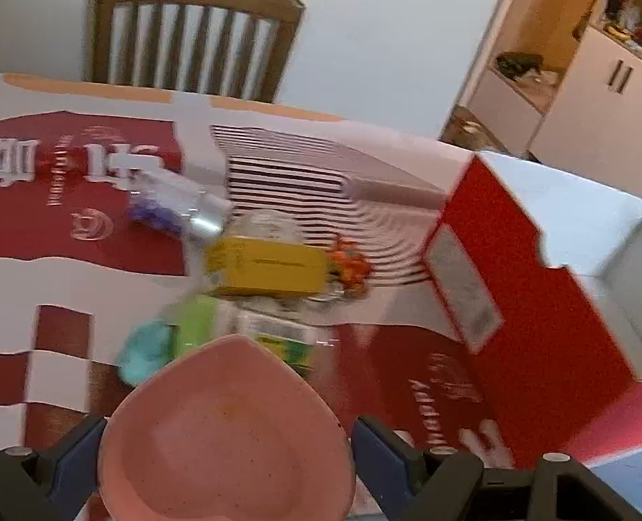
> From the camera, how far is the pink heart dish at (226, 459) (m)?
Around 0.125 m.
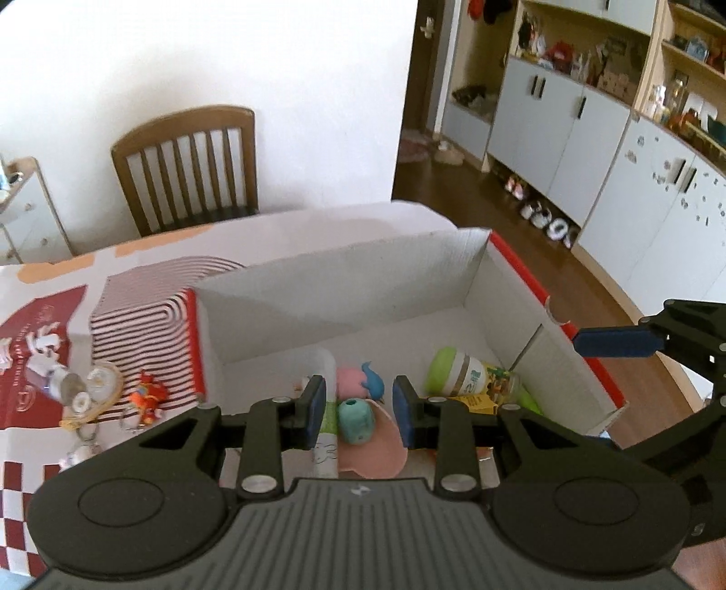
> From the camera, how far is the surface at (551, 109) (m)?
Around 1.568 m.
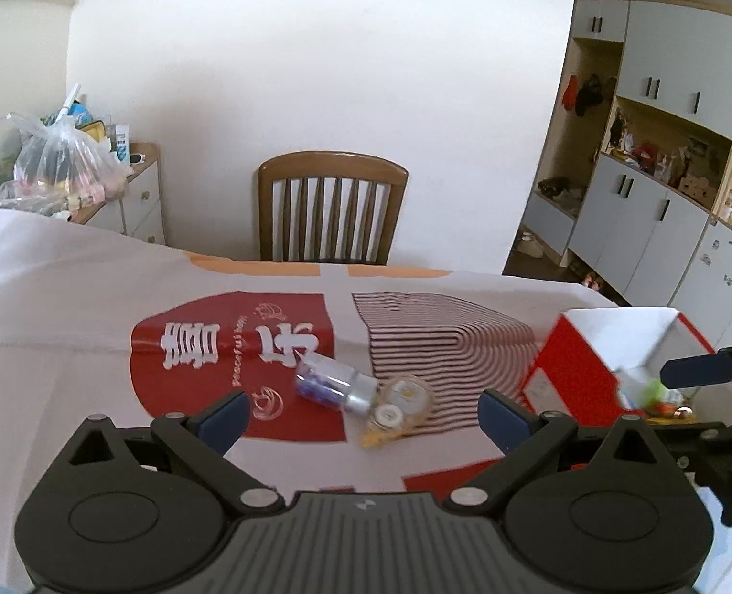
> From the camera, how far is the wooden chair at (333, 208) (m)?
Around 1.111 m.
